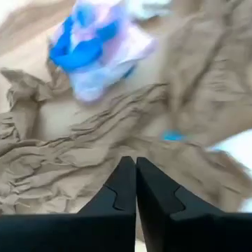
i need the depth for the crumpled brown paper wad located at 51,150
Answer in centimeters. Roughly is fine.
Roughly 14cm from the viewpoint.

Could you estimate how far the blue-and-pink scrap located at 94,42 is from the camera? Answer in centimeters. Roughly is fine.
It's 12cm away.

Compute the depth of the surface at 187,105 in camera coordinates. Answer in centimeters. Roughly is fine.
Estimated at 15cm.

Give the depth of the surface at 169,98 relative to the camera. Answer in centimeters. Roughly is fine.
Close to 15cm.

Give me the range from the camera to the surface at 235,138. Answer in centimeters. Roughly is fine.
Around 16cm.

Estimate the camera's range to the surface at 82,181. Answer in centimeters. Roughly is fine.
Close to 14cm.

